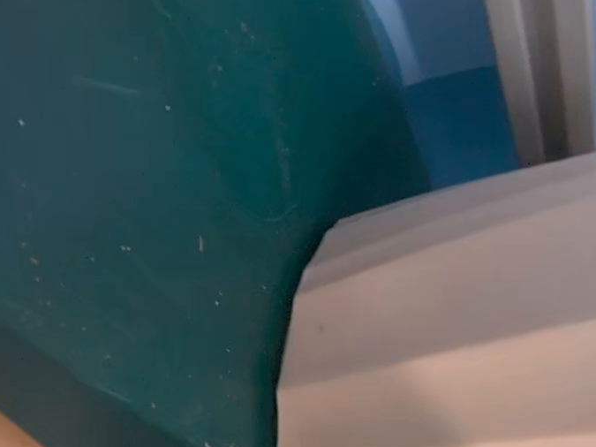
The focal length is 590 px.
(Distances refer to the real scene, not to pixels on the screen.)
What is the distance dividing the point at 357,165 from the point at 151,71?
13.9 cm

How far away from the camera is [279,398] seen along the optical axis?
21.6cm

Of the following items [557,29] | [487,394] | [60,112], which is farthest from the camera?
[557,29]

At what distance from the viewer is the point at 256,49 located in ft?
0.736

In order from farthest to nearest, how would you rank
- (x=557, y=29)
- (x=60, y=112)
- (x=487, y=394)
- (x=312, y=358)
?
(x=557, y=29) > (x=312, y=358) > (x=487, y=394) > (x=60, y=112)

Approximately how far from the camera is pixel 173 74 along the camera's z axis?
0.185 m

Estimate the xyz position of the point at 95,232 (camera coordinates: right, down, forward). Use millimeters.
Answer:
(-55, 3, 155)

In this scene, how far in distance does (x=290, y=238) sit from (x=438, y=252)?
0.207 ft

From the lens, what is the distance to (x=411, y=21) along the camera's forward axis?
0.961 feet

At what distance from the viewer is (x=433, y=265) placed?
0.202 meters

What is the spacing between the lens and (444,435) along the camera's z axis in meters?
0.175

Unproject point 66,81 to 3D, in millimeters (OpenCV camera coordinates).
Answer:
(-59, -33, 150)

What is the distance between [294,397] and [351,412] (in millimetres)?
24

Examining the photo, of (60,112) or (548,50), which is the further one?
(548,50)

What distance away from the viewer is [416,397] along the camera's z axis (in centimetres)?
18.2

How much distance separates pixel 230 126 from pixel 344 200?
0.090m

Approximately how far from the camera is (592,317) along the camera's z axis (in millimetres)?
166

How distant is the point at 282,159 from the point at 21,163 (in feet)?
0.385

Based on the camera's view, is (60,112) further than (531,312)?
No

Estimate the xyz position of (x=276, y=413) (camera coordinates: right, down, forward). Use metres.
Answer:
(-0.009, 0.072, 0.232)

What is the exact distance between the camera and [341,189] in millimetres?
283

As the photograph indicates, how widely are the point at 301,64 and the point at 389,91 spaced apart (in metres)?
0.087

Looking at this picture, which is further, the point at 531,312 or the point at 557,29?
the point at 557,29
